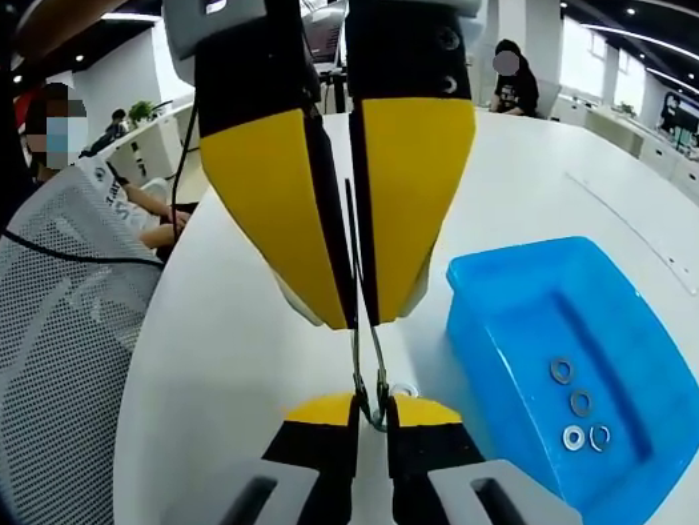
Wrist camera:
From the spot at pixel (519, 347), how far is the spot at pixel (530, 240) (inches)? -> 5.1
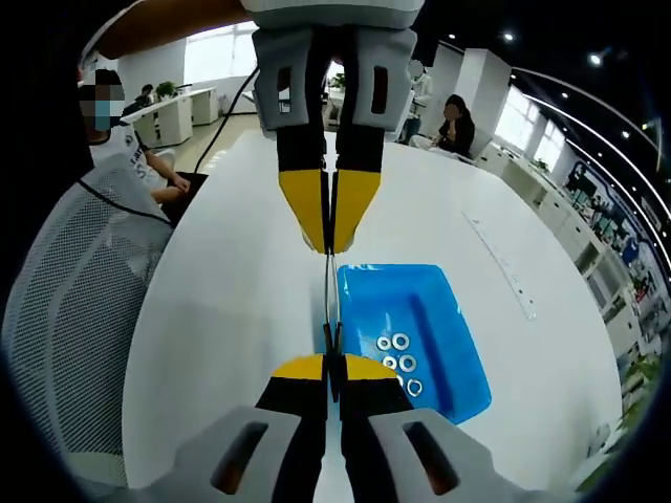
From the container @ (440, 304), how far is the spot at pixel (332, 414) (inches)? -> 6.2
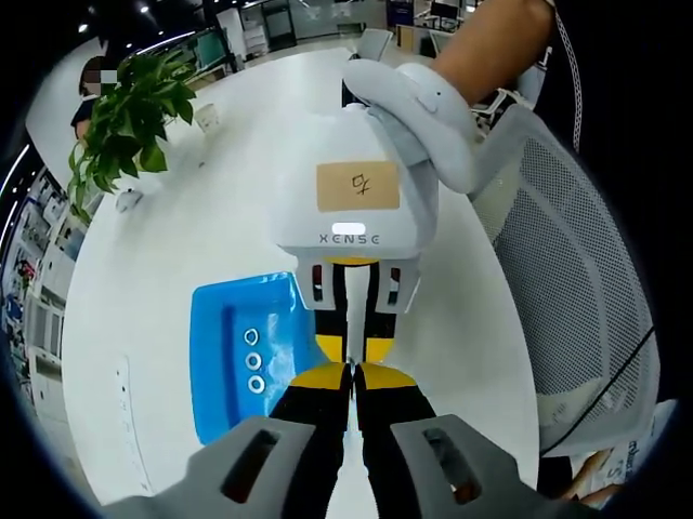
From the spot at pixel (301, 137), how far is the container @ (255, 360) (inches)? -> 8.8
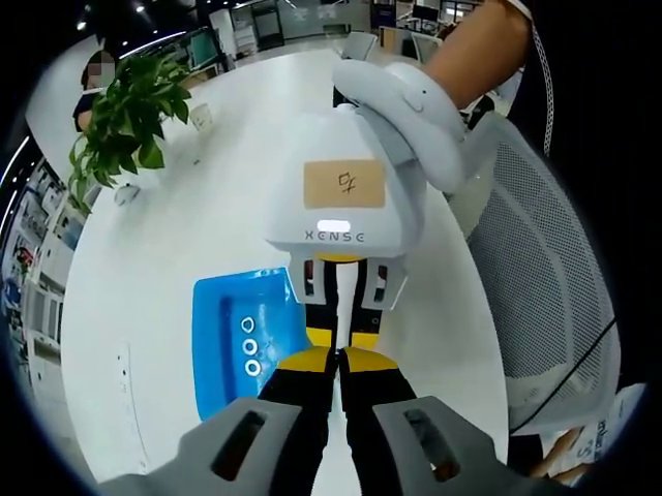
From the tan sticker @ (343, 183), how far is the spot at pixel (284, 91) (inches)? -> 29.0
